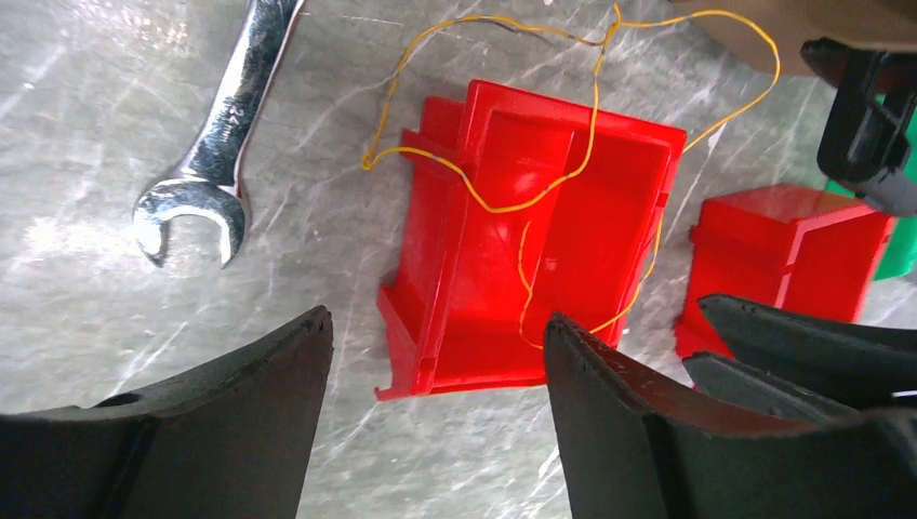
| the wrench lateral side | left |
